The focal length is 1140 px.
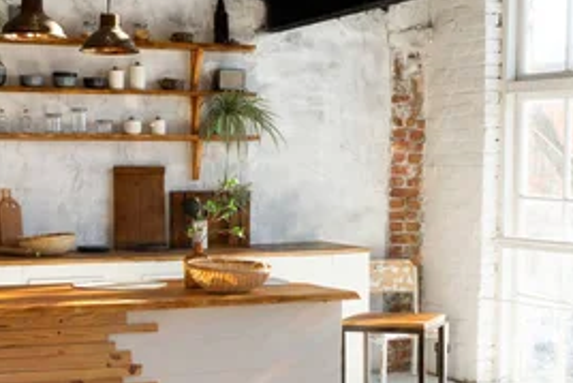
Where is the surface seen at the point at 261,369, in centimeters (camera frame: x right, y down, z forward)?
(-10, 75, 477)

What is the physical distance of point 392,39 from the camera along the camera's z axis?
845 cm

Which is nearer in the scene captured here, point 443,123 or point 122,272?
point 122,272

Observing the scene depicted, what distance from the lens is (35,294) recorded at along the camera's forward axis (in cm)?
471

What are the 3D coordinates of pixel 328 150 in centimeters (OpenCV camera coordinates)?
(30, -29, 828)

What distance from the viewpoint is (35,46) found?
742 centimetres

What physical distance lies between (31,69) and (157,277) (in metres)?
1.60

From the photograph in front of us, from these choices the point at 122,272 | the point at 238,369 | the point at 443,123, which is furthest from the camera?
the point at 443,123

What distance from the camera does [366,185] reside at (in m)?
8.40

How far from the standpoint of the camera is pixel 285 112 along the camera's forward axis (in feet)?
26.8

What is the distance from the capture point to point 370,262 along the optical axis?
803 cm

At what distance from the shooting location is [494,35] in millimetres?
7917

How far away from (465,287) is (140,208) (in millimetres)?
2346

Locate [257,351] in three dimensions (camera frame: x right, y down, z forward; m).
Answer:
(-0.12, 0.67, 4.76)

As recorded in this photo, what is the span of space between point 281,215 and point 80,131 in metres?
1.58

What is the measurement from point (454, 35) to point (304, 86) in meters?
1.12

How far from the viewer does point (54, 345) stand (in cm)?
441

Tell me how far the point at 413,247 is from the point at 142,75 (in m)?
2.42

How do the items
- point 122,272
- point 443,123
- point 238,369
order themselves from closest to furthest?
1. point 238,369
2. point 122,272
3. point 443,123

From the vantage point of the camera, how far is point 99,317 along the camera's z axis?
447 cm

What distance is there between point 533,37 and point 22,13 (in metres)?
3.87
